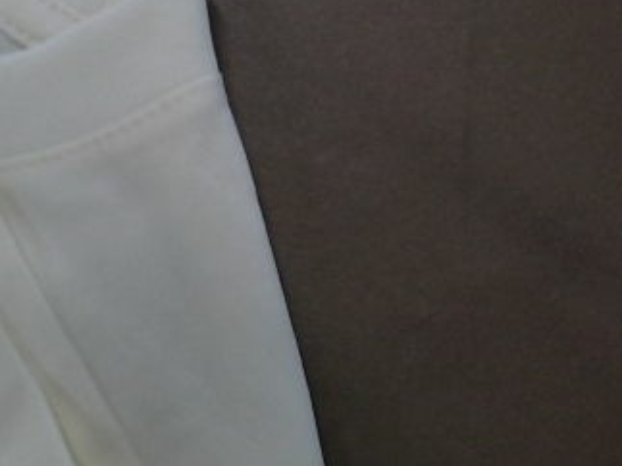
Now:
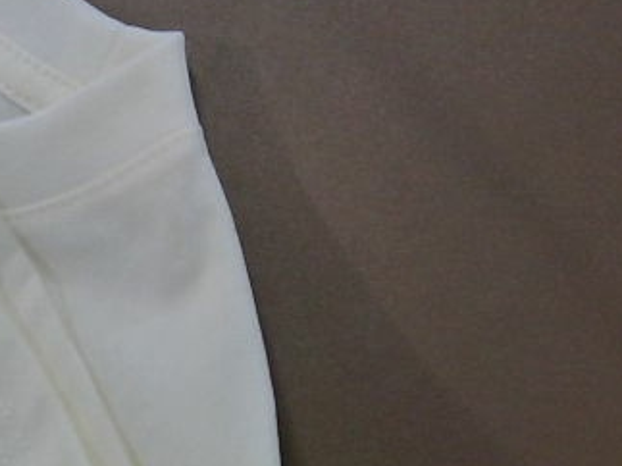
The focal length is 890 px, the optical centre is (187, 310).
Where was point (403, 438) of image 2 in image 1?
out of view
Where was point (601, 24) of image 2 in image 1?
out of view
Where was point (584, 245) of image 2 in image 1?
out of view
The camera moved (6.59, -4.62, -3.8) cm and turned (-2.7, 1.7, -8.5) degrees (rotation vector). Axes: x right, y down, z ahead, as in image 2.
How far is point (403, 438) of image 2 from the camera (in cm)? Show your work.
Same point in image 1: out of view, so can't triangulate
Estimated depth ≈ 18.7 cm
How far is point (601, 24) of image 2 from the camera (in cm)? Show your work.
Same point in image 1: out of view, so can't triangulate
Estimated depth ≈ 18.7 cm
